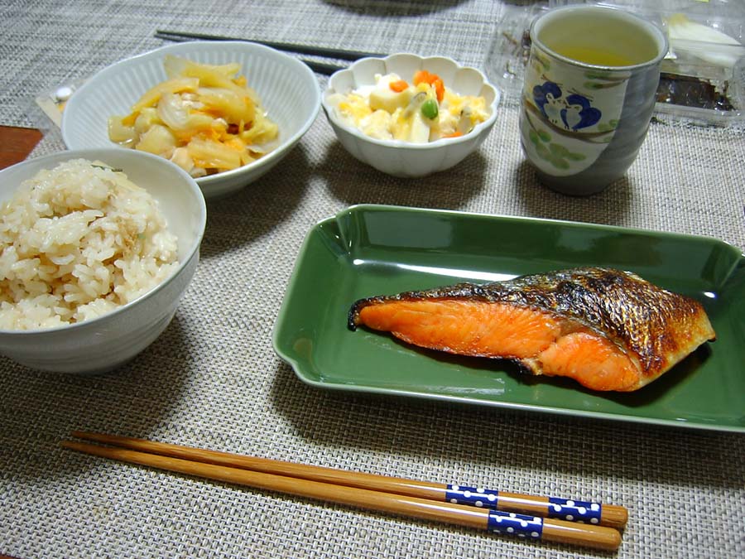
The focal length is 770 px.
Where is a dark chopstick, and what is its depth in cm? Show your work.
Position in the image: (277, 45)
Edge pixels: (156, 32), (385, 55)
Apparent size = √((385 - 156)² + (55 - 32)²) = 230 px
Actual size ≈ 15.8 cm
Depth = focal length × actual size / apparent size = 770 × 15.8 / 230 = 52.9 cm
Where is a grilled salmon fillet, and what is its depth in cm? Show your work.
Position in the image: (552, 325)
Edge pixels: (351, 312), (713, 334)
Apparent size = √((713 - 351)² + (334 - 312)²) = 363 px
Actual size ≈ 16.3 cm
Depth = focal length × actual size / apparent size = 770 × 16.3 / 363 = 34.6 cm
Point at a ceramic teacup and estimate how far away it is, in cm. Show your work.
Position in the image: (588, 95)
Edge pixels: (566, 193), (608, 7)
Apparent size = √((608 - 566)² + (193 - 7)²) = 191 px
Actual size ≈ 9.7 cm
Depth = focal length × actual size / apparent size = 770 × 9.7 / 191 = 39.1 cm
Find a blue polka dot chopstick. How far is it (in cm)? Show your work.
Position in the image: (376, 489)
Edge pixels: (61, 444), (620, 535)
Apparent size = √((620 - 61)² + (535 - 444)²) = 566 px
Actual size ≈ 23.0 cm
Depth = focal length × actual size / apparent size = 770 × 23.0 / 566 = 31.3 cm
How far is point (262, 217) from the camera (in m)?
0.43
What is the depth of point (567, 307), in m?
0.35
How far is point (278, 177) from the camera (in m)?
0.46
